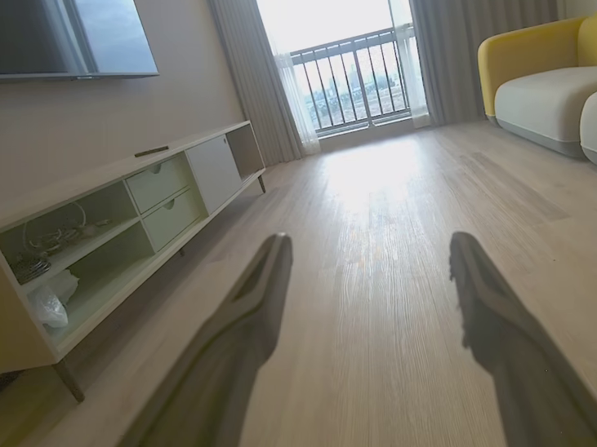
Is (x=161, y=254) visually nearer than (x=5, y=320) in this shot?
No

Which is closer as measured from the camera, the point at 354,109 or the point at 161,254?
the point at 161,254

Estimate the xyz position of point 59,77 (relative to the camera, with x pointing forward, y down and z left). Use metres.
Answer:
(1.633, -0.546, 0.874)

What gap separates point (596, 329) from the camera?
2.471ft

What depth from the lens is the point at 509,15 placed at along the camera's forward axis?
298.5 centimetres

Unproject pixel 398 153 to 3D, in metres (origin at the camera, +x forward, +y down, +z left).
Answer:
(2.796, -0.500, -0.712)

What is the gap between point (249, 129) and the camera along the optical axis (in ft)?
8.47

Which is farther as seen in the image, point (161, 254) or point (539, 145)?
point (539, 145)

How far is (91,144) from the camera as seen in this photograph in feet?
6.02

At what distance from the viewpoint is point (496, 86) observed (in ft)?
8.27

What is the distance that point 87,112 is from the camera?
184.6 cm

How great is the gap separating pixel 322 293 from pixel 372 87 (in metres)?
2.76

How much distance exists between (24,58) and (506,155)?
2.12 metres

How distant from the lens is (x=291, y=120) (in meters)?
3.54

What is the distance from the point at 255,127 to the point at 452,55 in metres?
1.82

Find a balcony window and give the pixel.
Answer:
(345, 30)

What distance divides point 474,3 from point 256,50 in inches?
73.10

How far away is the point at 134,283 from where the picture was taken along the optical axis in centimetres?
137.0
